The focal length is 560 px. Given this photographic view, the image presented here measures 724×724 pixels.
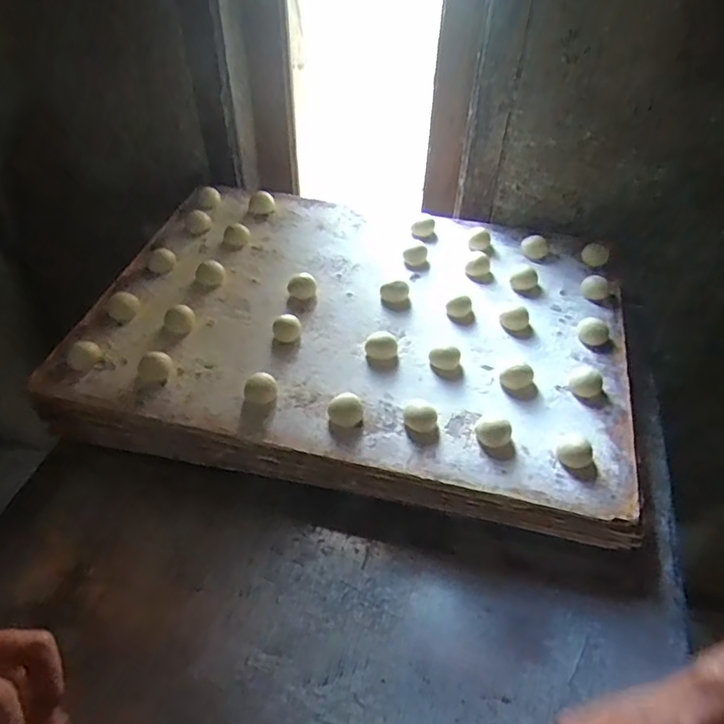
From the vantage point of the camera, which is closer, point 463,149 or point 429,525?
point 429,525

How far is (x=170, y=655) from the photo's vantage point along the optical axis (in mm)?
449

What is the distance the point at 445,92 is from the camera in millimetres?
782

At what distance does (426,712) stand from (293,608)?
13.2 centimetres

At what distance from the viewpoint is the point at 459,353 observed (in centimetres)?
60.7

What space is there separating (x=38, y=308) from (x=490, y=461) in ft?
3.888

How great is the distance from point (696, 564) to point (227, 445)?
111.4cm

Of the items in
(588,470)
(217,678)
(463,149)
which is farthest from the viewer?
(463,149)

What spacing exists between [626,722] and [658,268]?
61.0 cm

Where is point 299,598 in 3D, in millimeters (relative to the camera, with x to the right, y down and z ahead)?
(-53, 204, 483)

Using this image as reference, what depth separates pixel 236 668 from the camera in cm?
44.5

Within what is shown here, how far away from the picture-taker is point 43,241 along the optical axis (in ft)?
3.882

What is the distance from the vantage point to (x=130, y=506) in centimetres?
55.0

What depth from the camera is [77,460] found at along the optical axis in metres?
0.564

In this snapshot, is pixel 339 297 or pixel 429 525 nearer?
pixel 429 525

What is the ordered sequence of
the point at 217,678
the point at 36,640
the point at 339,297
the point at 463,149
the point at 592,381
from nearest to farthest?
the point at 36,640
the point at 217,678
the point at 592,381
the point at 339,297
the point at 463,149

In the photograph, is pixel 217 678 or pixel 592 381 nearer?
pixel 217 678

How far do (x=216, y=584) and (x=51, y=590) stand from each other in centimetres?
14.4

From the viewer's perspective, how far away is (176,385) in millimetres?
585

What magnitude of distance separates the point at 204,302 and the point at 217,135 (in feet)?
1.188

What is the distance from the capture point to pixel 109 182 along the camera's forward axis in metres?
1.059

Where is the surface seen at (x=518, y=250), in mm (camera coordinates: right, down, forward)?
(209, -148, 745)

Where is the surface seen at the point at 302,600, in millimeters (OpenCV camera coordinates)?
(-52, 205, 481)
